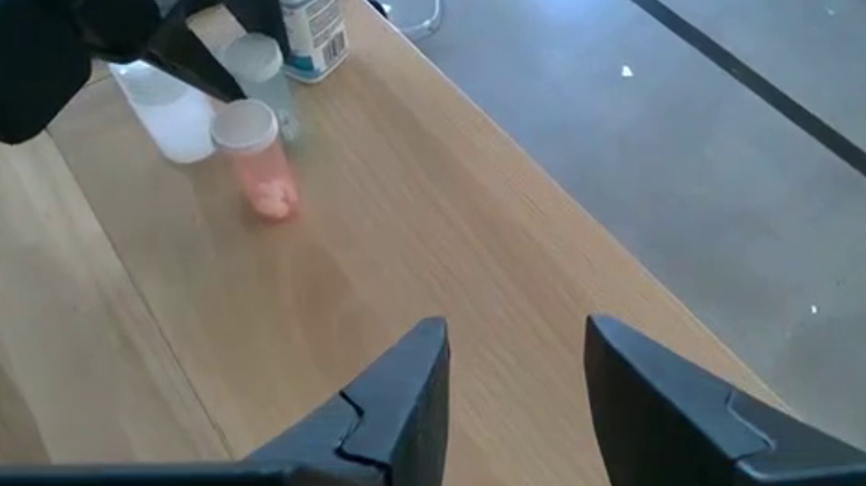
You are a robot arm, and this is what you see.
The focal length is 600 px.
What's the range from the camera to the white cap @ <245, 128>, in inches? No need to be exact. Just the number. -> 10
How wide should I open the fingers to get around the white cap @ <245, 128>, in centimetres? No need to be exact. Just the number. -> 3
